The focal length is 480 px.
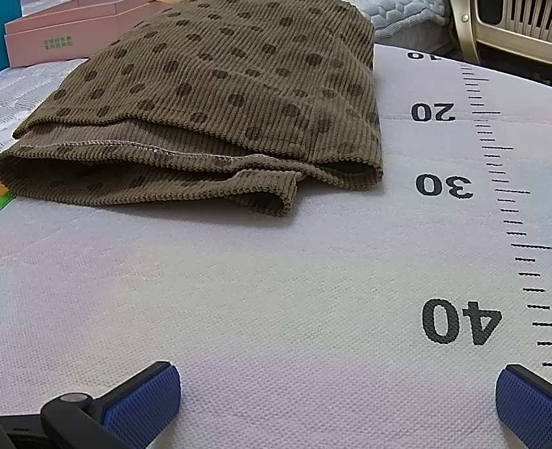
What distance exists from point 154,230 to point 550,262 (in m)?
0.18

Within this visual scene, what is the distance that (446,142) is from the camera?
0.932ft

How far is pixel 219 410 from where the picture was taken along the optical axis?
0.15 meters

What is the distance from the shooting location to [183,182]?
0.24 m

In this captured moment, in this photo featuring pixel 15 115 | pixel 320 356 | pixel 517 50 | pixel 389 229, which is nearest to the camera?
pixel 320 356

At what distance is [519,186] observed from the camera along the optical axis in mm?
238

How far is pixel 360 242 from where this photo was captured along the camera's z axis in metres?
0.21

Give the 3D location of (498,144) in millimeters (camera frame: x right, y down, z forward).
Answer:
(136, -51, 276)

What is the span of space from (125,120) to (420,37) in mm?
849

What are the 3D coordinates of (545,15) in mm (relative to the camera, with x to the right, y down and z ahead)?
(566, -469, 869)

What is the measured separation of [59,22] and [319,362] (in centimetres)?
57.9

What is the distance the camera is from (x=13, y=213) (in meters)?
0.25

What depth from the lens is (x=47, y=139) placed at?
26.4cm

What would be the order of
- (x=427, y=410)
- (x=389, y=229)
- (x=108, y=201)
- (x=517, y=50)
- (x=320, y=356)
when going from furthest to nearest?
(x=517, y=50) → (x=108, y=201) → (x=389, y=229) → (x=320, y=356) → (x=427, y=410)

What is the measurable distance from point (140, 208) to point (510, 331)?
181 millimetres

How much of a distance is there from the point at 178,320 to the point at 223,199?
0.267 feet

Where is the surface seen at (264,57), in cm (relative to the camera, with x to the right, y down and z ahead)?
(-0.9, -10.7, 30.0)

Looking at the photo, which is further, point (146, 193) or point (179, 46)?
point (179, 46)

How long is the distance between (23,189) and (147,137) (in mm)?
89

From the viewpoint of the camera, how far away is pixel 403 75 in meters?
0.36

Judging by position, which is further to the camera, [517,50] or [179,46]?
[517,50]

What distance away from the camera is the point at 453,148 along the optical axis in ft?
0.90
